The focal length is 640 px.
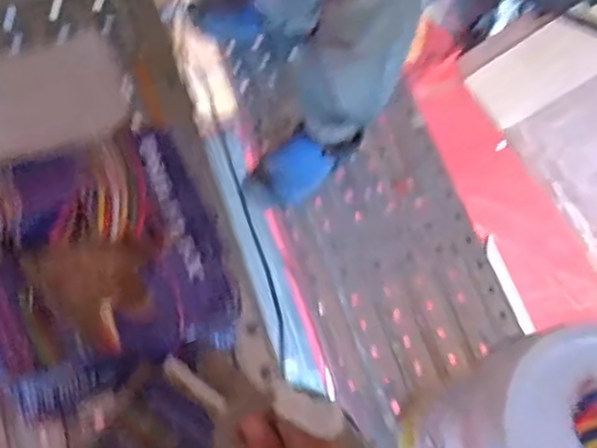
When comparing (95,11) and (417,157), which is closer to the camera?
(95,11)

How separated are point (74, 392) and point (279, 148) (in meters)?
0.83

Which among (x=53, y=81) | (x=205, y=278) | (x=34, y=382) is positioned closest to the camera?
(x=34, y=382)

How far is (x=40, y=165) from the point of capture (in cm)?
72.2

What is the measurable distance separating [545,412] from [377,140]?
2.207 feet

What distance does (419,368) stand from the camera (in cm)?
127.9

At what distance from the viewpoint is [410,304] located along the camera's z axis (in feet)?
4.34

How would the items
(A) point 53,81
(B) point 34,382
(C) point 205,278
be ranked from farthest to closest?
(A) point 53,81 > (C) point 205,278 > (B) point 34,382

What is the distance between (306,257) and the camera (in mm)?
1298

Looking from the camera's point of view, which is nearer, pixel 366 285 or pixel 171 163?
pixel 171 163

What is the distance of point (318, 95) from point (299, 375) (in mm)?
514

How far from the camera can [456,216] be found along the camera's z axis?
4.543 ft

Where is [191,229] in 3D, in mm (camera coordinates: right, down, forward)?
(-128, 7, 765)

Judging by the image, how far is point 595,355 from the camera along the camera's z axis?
0.91 meters

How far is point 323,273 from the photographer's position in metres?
1.30

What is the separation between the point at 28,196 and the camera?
28.02 inches

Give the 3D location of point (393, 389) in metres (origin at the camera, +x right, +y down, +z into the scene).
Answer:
(0.166, 0.302, 1.248)

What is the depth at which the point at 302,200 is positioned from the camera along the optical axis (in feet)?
4.44

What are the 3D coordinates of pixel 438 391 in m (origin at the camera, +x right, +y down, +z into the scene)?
(0.246, 0.305, 1.264)

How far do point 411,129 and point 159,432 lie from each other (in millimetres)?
964

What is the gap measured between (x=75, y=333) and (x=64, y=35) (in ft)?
1.47

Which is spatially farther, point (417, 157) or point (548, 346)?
point (417, 157)

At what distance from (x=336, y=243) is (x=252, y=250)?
17.2cm
